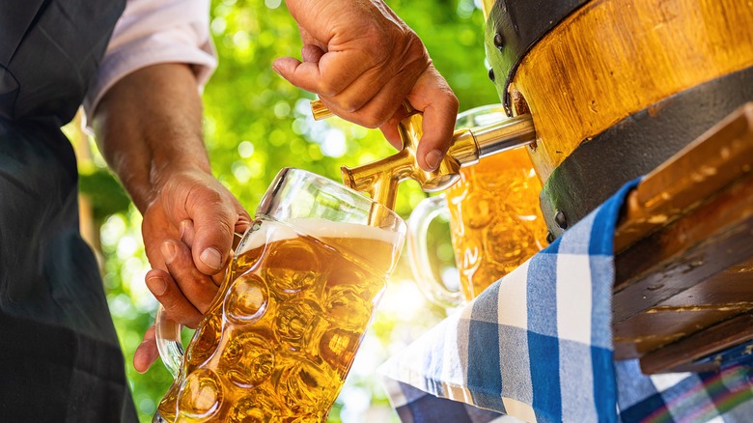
Along the camera's viewing axis, the beer mug @ column 481, row 218 is 0.976 metres out.
distance from the beer mug @ column 481, row 218 to the spot at column 299, row 320 is roughly 0.288 metres
Straight-line distance, the spot at column 735, row 184 to the spot at column 549, row 268: 0.123 metres.
The spot at column 299, row 320 sits 0.729 metres from the camera.
In the depth comparison of the spot at column 499, row 237 and the spot at column 549, row 268, the closer one is the spot at column 549, row 268.
The spot at column 735, row 184 appears at a camera distance of 0.560 metres.
